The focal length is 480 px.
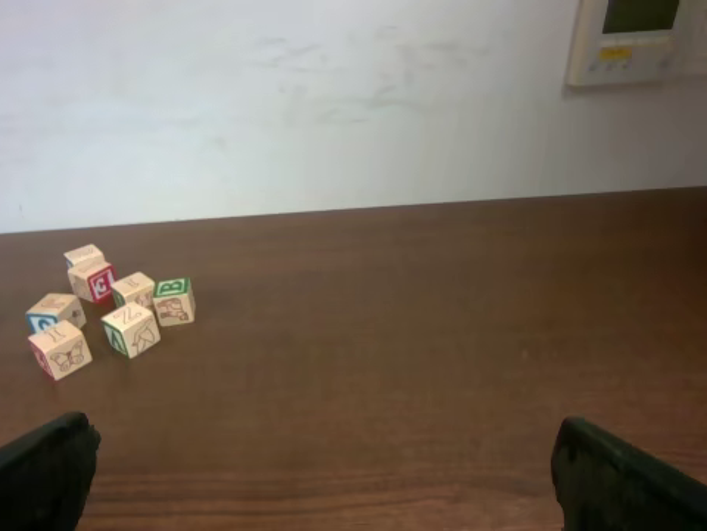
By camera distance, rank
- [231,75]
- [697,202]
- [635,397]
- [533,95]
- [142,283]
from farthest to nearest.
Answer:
[697,202], [533,95], [231,75], [142,283], [635,397]

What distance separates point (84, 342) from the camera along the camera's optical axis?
0.36 meters

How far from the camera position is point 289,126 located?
57.2cm

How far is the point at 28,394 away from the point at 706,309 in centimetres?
55.6

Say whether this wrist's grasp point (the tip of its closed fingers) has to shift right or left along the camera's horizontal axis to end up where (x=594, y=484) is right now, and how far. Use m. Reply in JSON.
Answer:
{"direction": "right", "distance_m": 0.048}

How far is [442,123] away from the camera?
0.59m

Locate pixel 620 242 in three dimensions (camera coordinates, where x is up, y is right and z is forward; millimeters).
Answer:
(25, 292, 541)

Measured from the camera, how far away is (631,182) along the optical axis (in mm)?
668

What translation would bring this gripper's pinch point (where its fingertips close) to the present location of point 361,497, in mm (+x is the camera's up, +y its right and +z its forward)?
(-96, 11, 175)

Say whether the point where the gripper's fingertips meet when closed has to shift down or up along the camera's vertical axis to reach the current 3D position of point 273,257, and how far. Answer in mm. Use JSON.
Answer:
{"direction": "up", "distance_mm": 43}

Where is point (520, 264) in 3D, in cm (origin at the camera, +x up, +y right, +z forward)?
(0.1, 17.0, 50.1)

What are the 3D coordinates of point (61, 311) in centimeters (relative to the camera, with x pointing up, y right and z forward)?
(-3.9, -24.6, 38.5)

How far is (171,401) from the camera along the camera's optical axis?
334 mm

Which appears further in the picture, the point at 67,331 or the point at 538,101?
the point at 538,101

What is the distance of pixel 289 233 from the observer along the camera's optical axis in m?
0.57

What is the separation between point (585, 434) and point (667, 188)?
2.372ft

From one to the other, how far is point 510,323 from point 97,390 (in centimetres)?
33.2

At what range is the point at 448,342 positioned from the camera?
39.1 cm

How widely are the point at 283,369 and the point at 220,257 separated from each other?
8.09 inches

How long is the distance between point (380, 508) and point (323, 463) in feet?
0.14

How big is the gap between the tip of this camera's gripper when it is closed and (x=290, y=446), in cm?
22.4

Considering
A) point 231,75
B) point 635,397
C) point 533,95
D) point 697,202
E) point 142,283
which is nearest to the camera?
point 635,397

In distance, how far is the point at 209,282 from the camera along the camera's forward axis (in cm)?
47.9

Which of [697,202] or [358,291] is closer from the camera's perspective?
[358,291]

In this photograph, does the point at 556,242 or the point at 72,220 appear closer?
the point at 556,242

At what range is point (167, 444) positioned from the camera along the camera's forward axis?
0.30 meters

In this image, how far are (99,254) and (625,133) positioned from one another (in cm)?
64.7
